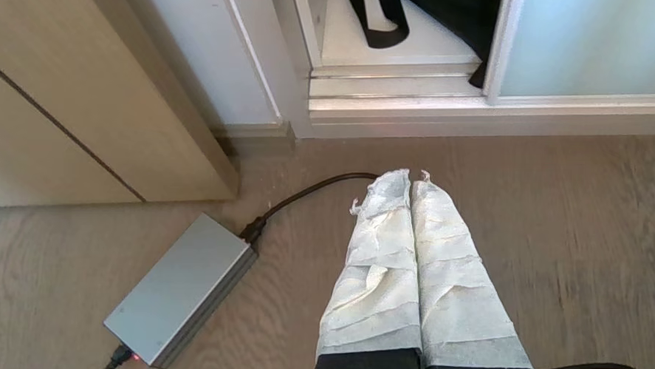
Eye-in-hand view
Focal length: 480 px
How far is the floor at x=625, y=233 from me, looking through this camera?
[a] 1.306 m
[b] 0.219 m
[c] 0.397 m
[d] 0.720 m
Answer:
d
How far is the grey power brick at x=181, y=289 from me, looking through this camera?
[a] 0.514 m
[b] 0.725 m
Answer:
b
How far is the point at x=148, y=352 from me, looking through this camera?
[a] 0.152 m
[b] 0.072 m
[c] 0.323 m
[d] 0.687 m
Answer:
d
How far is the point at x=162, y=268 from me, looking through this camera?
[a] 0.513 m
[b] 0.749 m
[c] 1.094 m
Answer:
b
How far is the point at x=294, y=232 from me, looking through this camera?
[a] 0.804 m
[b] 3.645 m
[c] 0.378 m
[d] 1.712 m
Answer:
a
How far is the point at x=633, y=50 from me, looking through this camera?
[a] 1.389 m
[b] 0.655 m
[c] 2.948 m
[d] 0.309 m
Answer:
b
